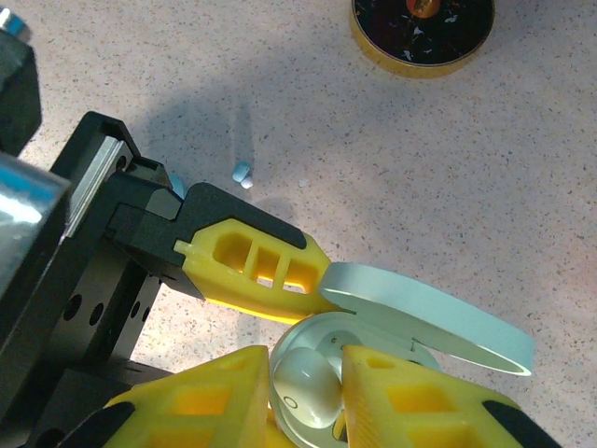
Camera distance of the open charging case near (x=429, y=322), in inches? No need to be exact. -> 3 in
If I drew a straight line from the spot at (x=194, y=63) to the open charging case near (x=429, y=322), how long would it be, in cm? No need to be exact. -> 41 cm
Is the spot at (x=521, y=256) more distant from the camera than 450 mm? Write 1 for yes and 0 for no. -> 0
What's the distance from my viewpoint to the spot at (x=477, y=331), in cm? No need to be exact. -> 8 cm
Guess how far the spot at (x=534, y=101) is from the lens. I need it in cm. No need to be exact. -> 39 cm
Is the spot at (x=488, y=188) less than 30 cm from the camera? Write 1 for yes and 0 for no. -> 0
